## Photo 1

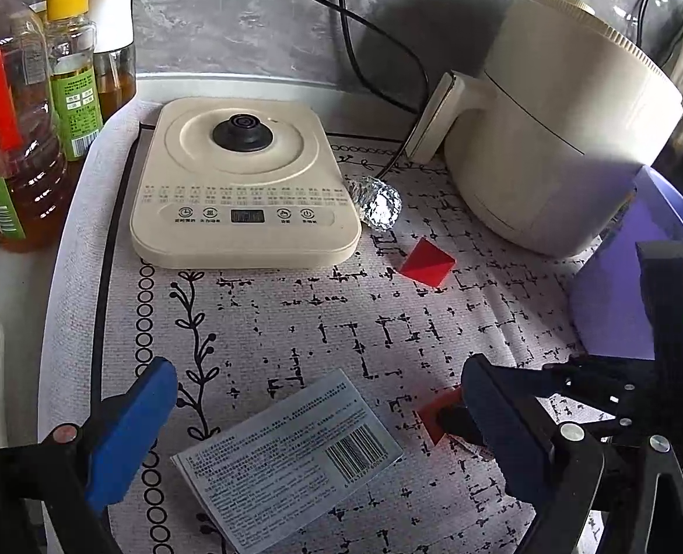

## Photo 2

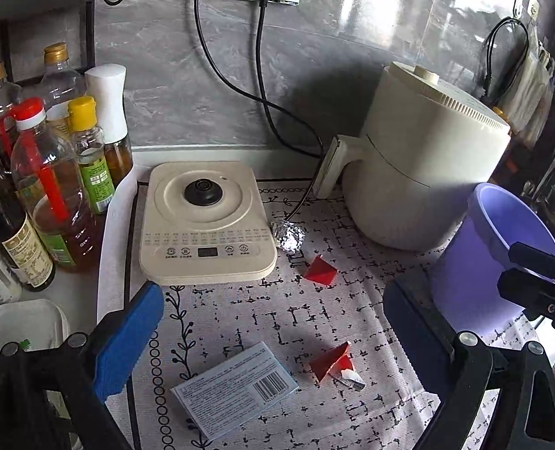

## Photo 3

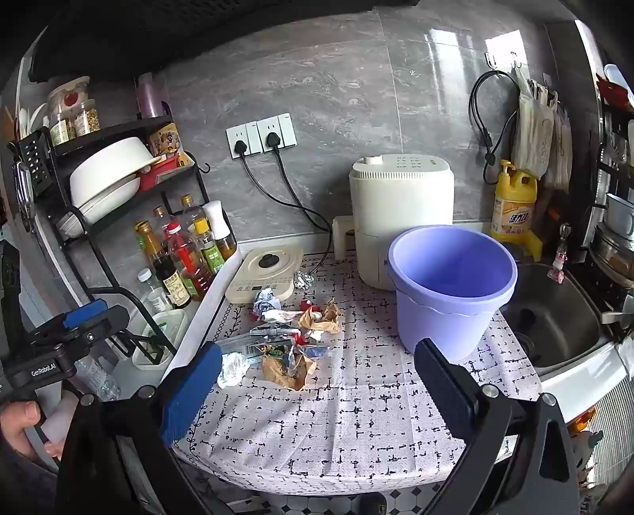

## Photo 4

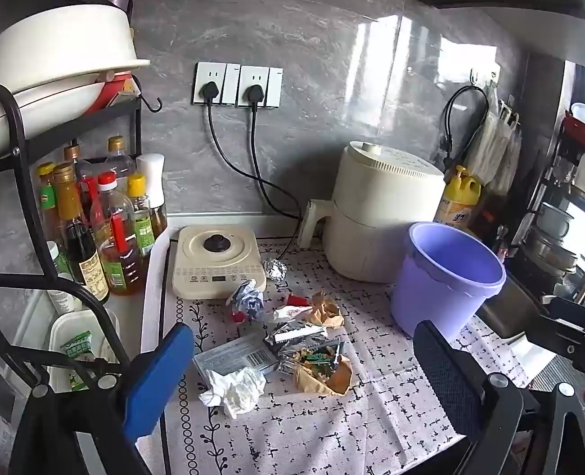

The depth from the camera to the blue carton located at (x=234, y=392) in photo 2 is 22 centimeters.
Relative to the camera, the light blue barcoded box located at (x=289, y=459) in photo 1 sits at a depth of 16 centimeters.
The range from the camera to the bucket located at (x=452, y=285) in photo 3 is 41 centimeters.
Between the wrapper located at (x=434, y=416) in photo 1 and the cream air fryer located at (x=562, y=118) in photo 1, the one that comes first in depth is the wrapper.
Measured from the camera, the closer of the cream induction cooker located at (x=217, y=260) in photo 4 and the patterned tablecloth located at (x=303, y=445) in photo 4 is the patterned tablecloth.
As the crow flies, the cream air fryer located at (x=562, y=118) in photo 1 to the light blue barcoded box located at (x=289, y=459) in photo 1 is 33 centimeters.
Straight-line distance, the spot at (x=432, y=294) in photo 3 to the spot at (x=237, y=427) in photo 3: 34 centimeters.
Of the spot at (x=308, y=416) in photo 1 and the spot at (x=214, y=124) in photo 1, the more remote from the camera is the spot at (x=214, y=124) in photo 1.
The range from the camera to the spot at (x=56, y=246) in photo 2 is 25 centimeters.
